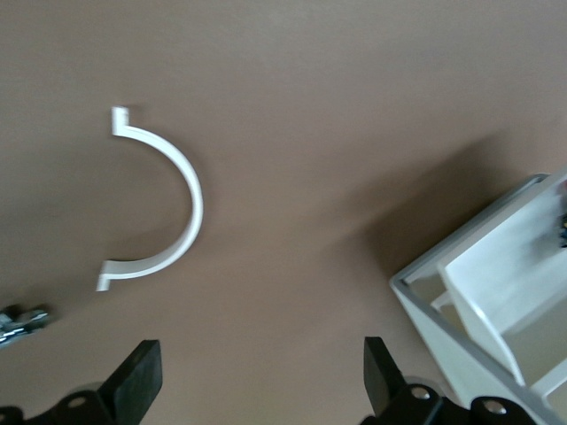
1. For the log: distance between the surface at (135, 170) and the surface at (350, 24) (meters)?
Looks like 0.273 m.
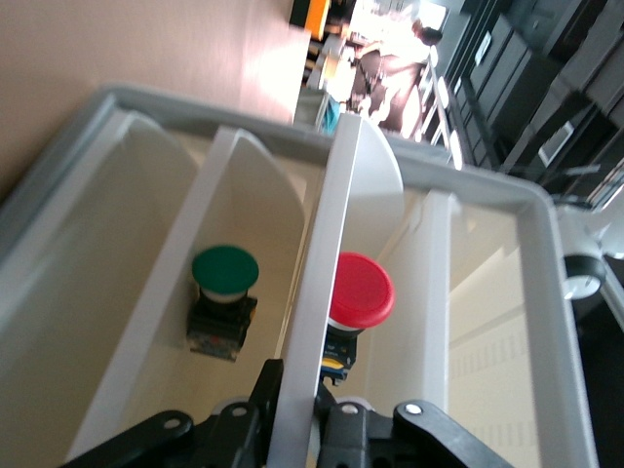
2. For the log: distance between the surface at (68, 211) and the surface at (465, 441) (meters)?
Looks like 0.205 m.
